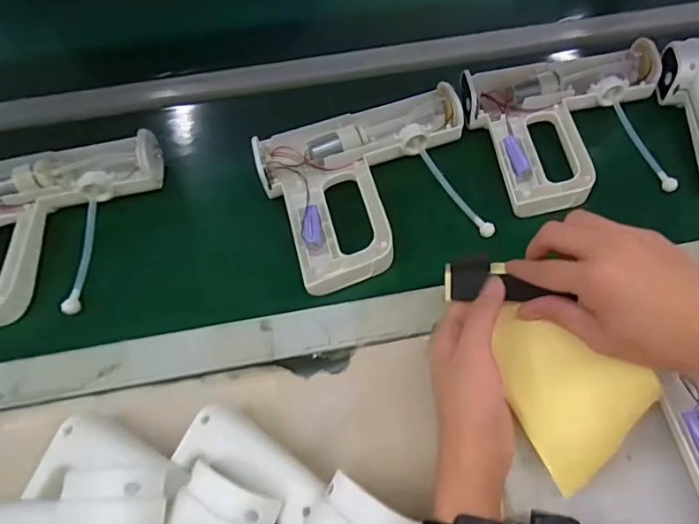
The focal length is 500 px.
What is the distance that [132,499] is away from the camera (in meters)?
0.311

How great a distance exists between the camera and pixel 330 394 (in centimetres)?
40.3

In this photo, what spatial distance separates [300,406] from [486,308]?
16.8cm

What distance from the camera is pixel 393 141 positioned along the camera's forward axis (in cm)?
50.2

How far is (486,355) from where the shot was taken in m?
0.316

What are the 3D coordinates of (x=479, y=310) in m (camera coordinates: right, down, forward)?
(0.089, 0.033, 0.329)

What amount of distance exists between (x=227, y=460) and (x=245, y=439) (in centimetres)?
1.8

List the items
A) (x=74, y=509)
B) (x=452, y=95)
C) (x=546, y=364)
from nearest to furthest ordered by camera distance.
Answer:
(x=74, y=509), (x=546, y=364), (x=452, y=95)

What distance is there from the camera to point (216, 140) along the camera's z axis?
2.187ft

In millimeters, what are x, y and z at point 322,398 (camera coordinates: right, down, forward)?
(-19, 109, 401)

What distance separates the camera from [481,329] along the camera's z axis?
32.2cm

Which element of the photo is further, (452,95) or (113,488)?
(452,95)

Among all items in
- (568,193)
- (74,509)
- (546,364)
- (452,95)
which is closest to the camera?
(74,509)

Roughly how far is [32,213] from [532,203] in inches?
19.29

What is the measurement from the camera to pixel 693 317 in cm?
25.5

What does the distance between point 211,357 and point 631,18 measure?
2.280ft

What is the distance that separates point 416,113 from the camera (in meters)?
0.529

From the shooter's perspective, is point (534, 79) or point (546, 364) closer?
point (546, 364)

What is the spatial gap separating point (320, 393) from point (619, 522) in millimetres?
230

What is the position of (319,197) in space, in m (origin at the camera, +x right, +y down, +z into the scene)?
(-0.027, -0.062, 0.481)

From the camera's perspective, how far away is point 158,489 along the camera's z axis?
320 mm

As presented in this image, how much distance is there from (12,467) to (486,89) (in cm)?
54.6

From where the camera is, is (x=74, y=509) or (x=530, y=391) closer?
(x=74, y=509)
